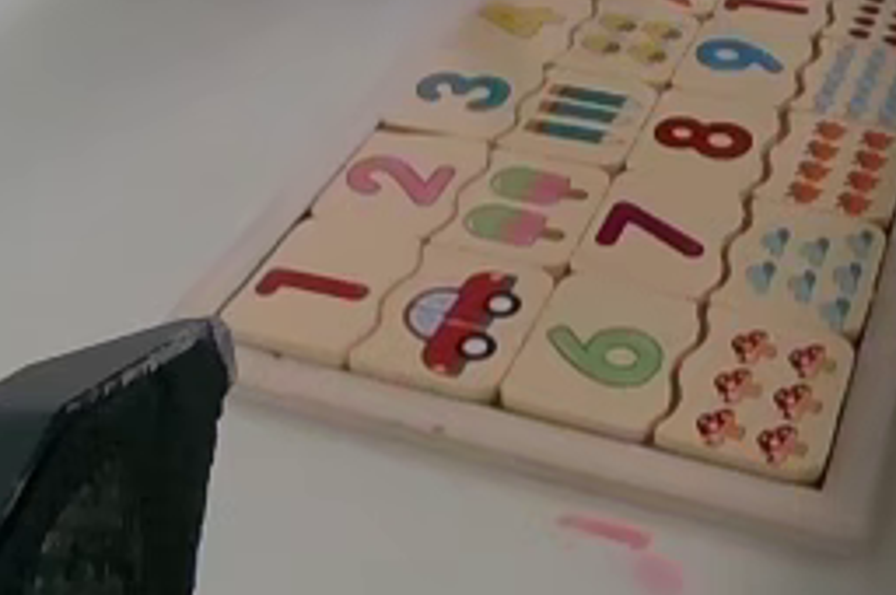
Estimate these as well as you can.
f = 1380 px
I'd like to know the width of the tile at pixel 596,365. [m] 0.025 meters.
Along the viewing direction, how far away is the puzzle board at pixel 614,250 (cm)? 26.7 centimeters.
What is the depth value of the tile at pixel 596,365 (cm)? 23.9 centimeters.
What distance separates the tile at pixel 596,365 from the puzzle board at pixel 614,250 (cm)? 3.4 centimeters.
